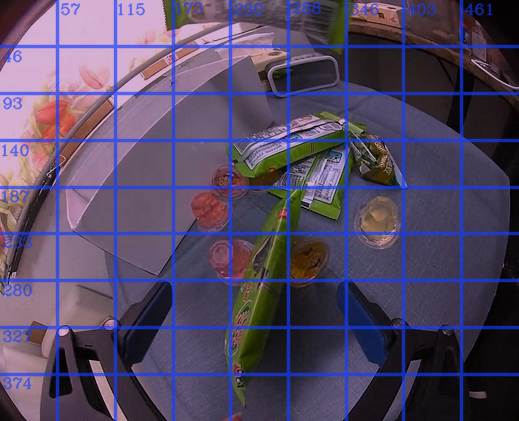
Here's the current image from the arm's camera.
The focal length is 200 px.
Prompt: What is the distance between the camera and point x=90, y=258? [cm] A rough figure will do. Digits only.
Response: 48

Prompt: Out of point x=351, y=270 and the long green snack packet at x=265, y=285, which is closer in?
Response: long green snack packet at x=265, y=285

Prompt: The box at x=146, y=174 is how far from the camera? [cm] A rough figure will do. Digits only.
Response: 16

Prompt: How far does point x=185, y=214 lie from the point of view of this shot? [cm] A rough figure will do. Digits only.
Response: 22

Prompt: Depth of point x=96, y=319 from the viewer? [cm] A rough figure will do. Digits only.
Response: 49

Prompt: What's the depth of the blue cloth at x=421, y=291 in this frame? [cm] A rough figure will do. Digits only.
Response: 12

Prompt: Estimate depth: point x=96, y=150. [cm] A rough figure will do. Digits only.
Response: 24

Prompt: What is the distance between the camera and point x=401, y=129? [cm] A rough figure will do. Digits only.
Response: 20

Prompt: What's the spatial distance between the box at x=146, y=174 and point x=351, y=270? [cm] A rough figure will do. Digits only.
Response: 20

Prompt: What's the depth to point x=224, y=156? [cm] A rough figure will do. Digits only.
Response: 24

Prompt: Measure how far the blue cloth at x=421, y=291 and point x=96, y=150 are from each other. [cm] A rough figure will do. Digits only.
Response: 47

